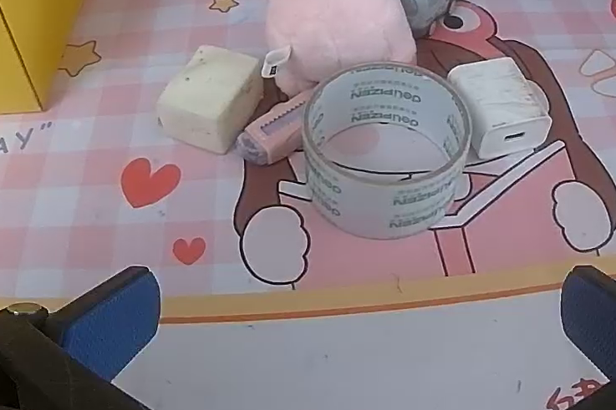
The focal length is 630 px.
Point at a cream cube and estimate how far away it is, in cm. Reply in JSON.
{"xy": [209, 108], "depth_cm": 32.2}
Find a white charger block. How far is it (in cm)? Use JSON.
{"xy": [500, 107], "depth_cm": 33.1}
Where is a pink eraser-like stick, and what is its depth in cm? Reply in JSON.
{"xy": [274, 136], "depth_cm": 32.9}
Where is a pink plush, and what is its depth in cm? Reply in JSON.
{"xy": [337, 23], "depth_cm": 32.0}
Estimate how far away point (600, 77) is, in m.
0.389
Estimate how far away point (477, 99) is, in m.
0.334
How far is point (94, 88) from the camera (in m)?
0.371
